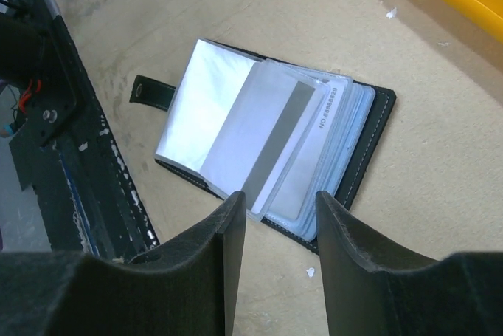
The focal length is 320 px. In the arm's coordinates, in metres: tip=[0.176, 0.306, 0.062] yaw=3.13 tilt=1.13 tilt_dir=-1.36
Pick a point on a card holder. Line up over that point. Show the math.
Card holder: at (156, 97)
Going straight down, the gripper lands at: (317, 203)
Offset right in the image ≈ -0.136 m
Offset up in the image ≈ 0.089 m
Image right, in the arm's axes = (cos(yaw), sin(yaw)) = (cos(3.13), sin(3.13)) = (-1.000, 0.012)
Image up, in the arm's axes = (-sin(yaw), cos(yaw)) = (-0.012, -1.000)
Move = offset right * image right + offset up * image up = -0.136 * (-1.000, 0.012) + 0.089 * (-0.012, -1.000) = (0.135, -0.091) m
Goal = tip + move = (0.176, 0.306) + (0.135, -0.091) = (0.311, 0.215) m
Length of the move = sqrt(0.135^2 + (-0.091)^2) = 0.163 m
Lined up before moving (within 0.02 m)? 0.163 >= 0.02, so no
